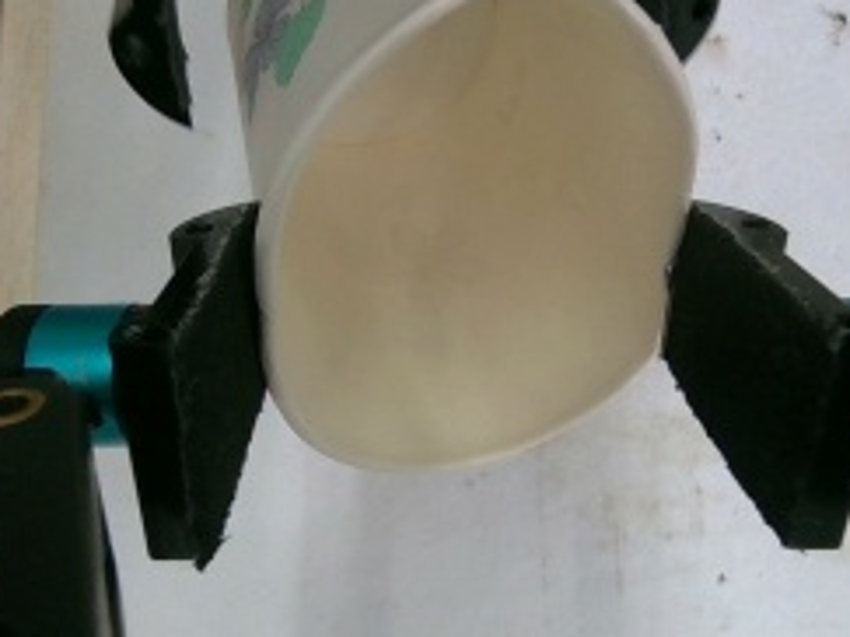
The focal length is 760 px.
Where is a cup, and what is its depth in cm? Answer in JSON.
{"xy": [466, 106], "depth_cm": 14.5}
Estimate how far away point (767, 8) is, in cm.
26.1
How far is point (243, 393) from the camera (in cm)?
9.0
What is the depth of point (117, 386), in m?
0.07
